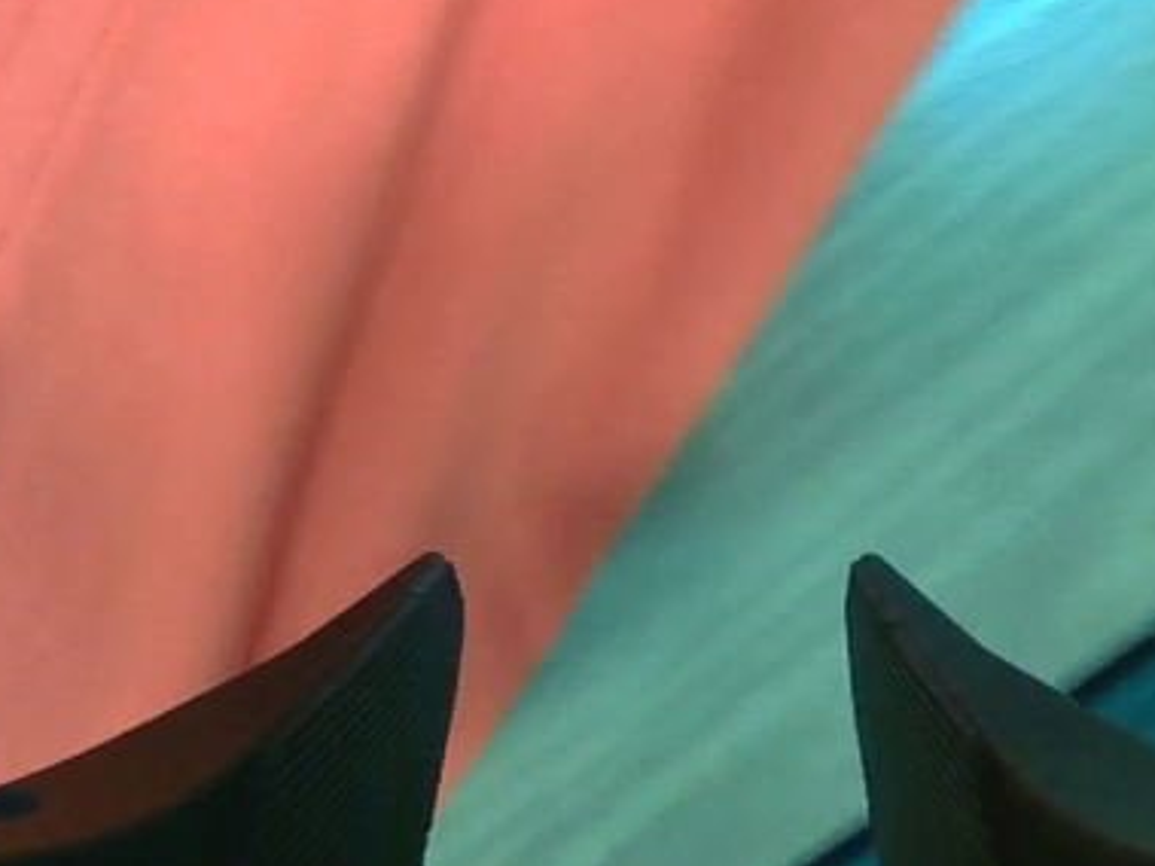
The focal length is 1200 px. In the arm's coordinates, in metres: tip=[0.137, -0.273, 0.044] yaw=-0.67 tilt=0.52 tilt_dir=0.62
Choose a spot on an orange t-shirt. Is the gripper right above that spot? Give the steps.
Orange t-shirt: at (294, 120)
Where the gripper would land: (621, 484)
Offset right in the image ≈ -0.039 m
Offset up in the image ≈ 0.054 m
Image right, in the arm's axes = (cos(yaw), sin(yaw)) = (cos(-0.67), sin(-0.67)) = (0.784, -0.621)
Image up, in the arm's axes = (-sin(yaw), cos(yaw)) = (0.621, 0.784)
Move = offset right × image right + offset up × image up = -0.039 × (0.784, -0.621) + 0.054 × (0.621, 0.784) = (0.003, 0.067) m
New position = tip + move = (0.137, -0.273) + (0.003, 0.067) = (0.140, -0.206) m
Distance to move = √(0.003² + 0.067²) = 0.067 m
Lined up (within 0.02 m)? 0.067 ≥ 0.02, so no
